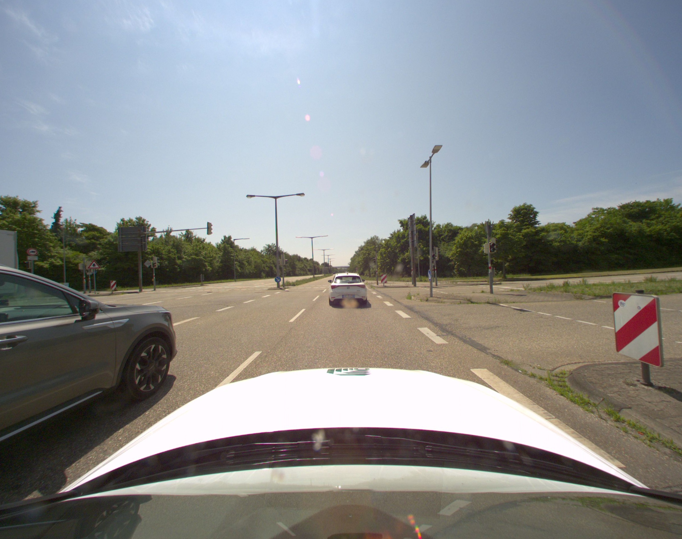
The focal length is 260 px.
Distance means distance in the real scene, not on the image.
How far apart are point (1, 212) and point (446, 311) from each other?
60.4 meters

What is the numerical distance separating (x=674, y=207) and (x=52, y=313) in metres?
82.1

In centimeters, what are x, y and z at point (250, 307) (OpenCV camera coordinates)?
(-403, 166, 1163)

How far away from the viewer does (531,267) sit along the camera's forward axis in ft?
133

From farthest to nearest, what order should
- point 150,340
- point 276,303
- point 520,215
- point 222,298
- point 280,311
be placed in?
point 520,215 > point 222,298 > point 276,303 > point 280,311 > point 150,340

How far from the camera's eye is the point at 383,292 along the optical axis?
17.9 meters

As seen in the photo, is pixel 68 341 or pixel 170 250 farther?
pixel 170 250

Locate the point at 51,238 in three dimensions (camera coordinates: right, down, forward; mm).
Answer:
(-37917, -4046, 34660)

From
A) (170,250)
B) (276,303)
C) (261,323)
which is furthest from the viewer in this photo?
(170,250)

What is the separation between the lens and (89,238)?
39888 millimetres

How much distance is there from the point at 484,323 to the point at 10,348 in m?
8.16

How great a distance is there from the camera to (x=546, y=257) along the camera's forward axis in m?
37.0

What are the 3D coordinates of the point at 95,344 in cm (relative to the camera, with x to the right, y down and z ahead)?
(-239, 71, 257)

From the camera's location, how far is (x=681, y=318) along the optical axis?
6.81m

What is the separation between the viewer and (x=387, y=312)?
9.44 meters

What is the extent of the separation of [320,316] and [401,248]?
40572mm

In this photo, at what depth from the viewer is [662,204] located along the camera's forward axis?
49506mm

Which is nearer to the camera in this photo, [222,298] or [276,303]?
[276,303]

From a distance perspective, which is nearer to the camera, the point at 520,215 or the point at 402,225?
the point at 520,215

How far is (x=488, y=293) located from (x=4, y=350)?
16.6 m

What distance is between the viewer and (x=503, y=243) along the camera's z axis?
29.8 m

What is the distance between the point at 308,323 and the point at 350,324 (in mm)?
1288

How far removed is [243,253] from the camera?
260ft
